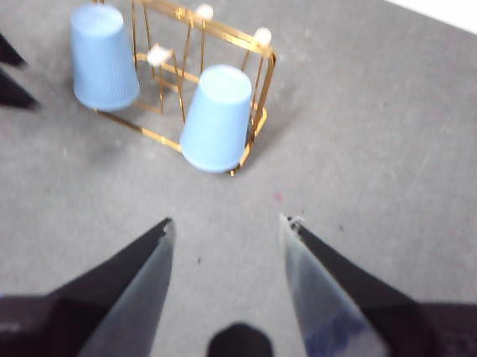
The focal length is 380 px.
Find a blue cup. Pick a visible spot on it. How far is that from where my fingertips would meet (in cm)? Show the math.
Where the fingertips would meet: at (234, 227), depth ≈ 13.4 cm
Blue cup: at (105, 87), depth ≈ 46.0 cm
Ahead = object depth - fingertip depth = 46.0 - 13.4 = 32.6 cm
Right of the fingertips ≈ -15.6 cm
Down from the fingertips ≈ -10.6 cm
Total distance = sqrt(ahead^2 + right^2 + down^2) = sqrt(32.6^2 + (-15.6)^2 + (-10.6)^2) = 37.7 cm
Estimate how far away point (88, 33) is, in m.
0.404
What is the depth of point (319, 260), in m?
0.099
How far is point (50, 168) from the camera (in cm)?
47.7
